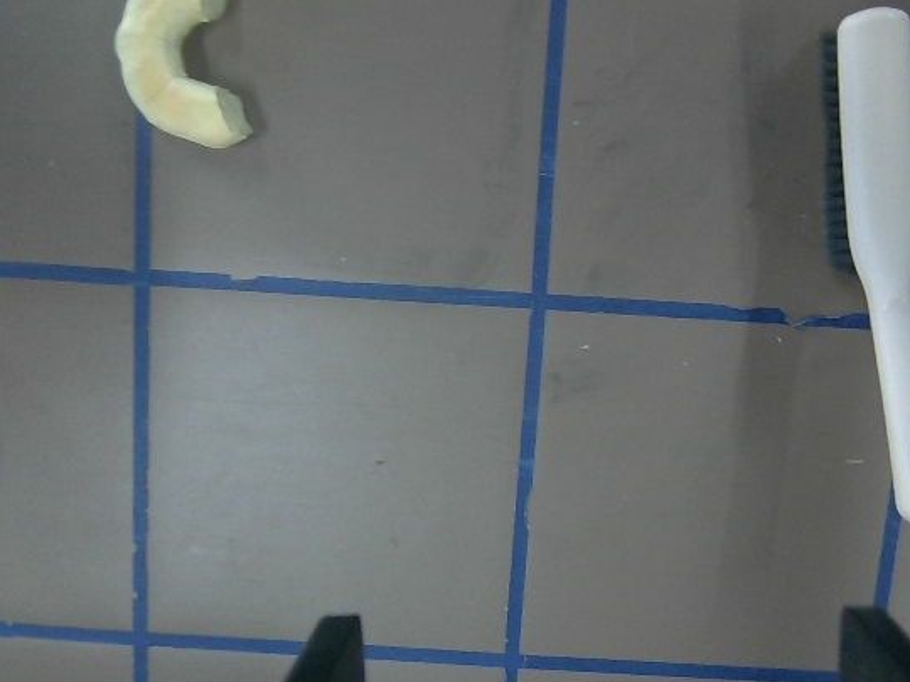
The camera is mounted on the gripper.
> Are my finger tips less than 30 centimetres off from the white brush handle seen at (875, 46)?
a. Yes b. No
b
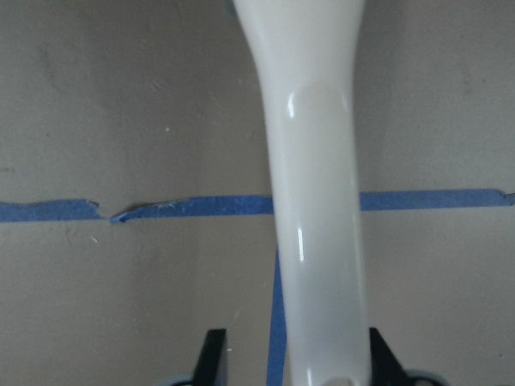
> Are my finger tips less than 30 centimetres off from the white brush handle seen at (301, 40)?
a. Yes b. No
a
